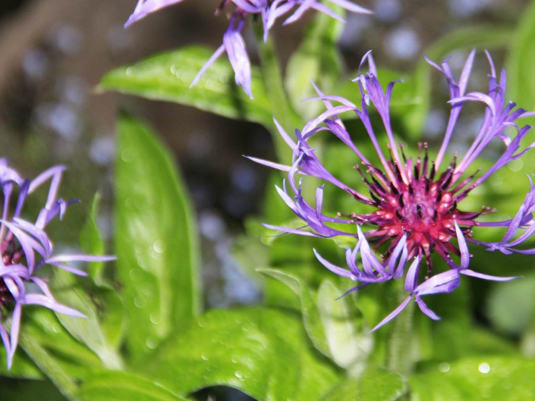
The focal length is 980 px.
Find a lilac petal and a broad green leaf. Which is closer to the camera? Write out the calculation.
Lilac petal: at (162, 2), depth ≈ 17.5 cm
Broad green leaf: at (152, 239), depth ≈ 24.0 cm
Comparison: 17.5 < 24.0
Answer: lilac petal
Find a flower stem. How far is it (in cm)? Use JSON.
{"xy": [401, 341], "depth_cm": 18.9}
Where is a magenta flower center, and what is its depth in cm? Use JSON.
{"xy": [417, 207], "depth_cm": 17.0}
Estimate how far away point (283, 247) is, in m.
0.23
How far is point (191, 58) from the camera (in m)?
0.22
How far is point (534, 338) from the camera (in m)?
0.26
